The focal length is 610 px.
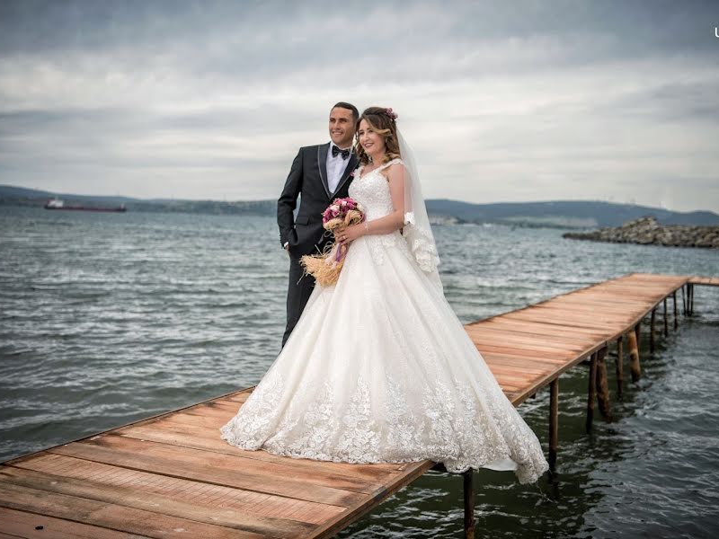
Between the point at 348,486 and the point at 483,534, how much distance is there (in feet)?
8.48

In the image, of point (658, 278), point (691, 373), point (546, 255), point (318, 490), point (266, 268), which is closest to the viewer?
point (318, 490)

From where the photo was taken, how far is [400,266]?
14.5 ft

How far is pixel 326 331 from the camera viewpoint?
418 centimetres

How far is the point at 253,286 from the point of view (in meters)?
25.0

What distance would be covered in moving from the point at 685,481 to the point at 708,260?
5783 centimetres

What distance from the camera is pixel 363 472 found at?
369 centimetres

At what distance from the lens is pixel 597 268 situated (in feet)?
145

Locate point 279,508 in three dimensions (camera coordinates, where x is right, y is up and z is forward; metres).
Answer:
(-0.41, -1.25, 3.20)

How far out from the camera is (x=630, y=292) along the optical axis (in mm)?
15443

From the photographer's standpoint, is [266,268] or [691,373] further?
[266,268]

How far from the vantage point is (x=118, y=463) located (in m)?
3.83

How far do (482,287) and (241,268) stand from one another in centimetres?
1377

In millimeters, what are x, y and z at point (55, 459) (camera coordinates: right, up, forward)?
(-1921, -1201, 3892)

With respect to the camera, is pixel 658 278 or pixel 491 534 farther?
pixel 658 278

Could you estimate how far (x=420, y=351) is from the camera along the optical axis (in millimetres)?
4090

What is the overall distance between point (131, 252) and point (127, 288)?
19.1 meters

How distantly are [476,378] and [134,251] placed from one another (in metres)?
41.0

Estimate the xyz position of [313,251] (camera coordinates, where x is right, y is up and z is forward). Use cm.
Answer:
(-40, 15, 527)

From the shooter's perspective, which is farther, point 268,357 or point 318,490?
point 268,357

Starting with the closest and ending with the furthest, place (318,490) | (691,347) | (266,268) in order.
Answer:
(318,490) < (691,347) < (266,268)

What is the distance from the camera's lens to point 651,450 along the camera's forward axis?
25.1 feet

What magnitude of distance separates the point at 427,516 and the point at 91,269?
85.9 ft
